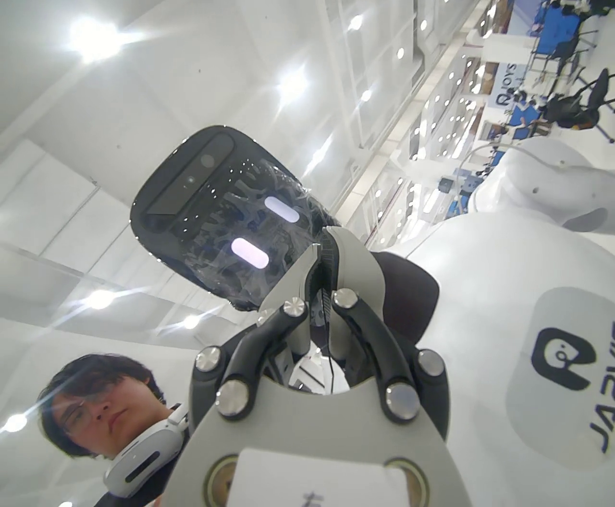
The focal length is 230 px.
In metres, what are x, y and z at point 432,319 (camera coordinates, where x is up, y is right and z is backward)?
(-0.061, 0.100, -0.188)

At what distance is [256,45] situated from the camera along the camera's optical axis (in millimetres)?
2823

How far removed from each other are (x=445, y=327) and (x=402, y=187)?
6.164 meters

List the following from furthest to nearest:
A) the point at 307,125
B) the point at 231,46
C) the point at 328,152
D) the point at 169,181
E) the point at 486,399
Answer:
the point at 328,152, the point at 307,125, the point at 231,46, the point at 169,181, the point at 486,399

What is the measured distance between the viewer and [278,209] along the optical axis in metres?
0.225

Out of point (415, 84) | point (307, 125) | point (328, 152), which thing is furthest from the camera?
point (415, 84)

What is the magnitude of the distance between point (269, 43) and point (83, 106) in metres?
2.312

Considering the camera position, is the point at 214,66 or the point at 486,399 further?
the point at 214,66

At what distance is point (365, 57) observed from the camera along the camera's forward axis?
12.602 ft

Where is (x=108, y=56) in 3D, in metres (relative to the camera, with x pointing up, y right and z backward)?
(1.976, -2.115, -2.151)

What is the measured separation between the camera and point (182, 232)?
21.0cm

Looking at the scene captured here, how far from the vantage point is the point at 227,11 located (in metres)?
2.473

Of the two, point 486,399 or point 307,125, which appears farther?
point 307,125

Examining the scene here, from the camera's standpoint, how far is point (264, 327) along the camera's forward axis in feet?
0.261

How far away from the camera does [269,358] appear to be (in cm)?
7.3

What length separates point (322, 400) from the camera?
60 mm

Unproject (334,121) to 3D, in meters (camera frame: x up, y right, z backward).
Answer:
(2.236, 0.446, -4.143)

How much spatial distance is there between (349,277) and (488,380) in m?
0.137

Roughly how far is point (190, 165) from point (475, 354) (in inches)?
11.03

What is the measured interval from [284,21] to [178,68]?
150.3 cm

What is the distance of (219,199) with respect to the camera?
0.706 feet

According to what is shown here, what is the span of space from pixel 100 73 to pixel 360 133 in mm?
4120

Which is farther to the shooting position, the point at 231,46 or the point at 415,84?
the point at 415,84
